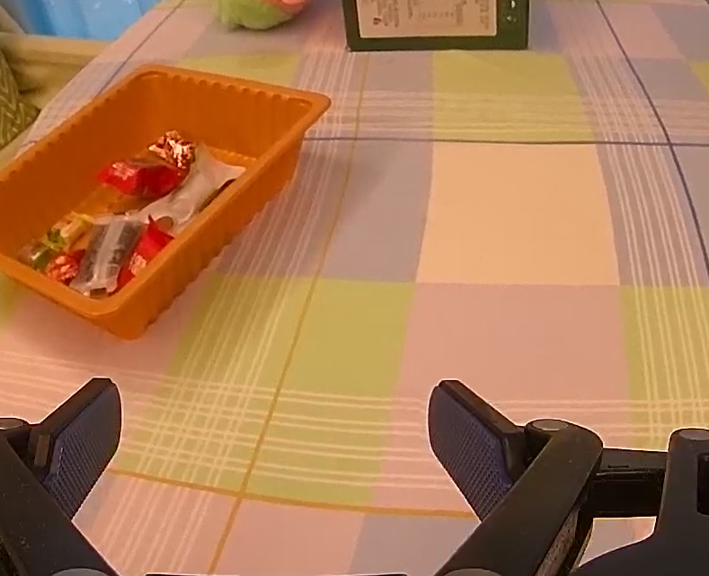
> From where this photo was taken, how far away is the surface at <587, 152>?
559 millimeters
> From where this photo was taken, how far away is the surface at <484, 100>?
629 millimeters
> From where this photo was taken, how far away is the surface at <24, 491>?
72 millimeters
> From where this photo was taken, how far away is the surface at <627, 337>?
417 millimeters
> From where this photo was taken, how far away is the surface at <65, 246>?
515 millimeters
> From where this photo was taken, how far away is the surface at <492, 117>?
608 millimeters
